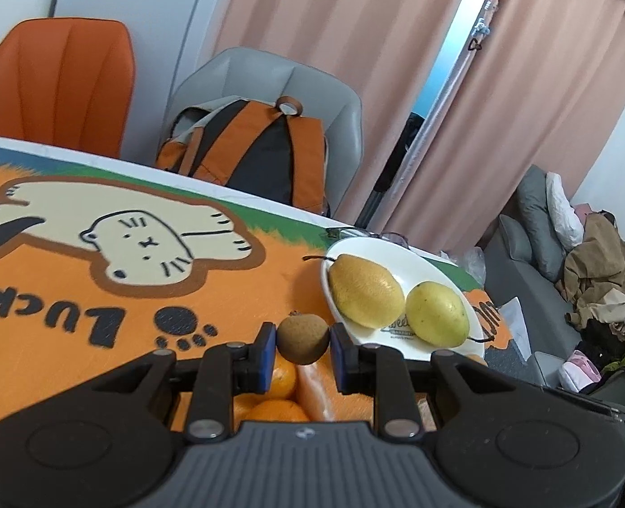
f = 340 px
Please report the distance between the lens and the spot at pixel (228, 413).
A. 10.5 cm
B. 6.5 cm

B

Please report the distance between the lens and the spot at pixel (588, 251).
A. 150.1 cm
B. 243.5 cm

A

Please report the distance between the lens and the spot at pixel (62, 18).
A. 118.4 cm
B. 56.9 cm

B

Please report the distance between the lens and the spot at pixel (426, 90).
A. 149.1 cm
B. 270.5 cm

A

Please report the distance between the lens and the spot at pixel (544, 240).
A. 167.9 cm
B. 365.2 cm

A

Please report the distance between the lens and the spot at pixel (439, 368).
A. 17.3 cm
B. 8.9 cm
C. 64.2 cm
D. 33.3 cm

B

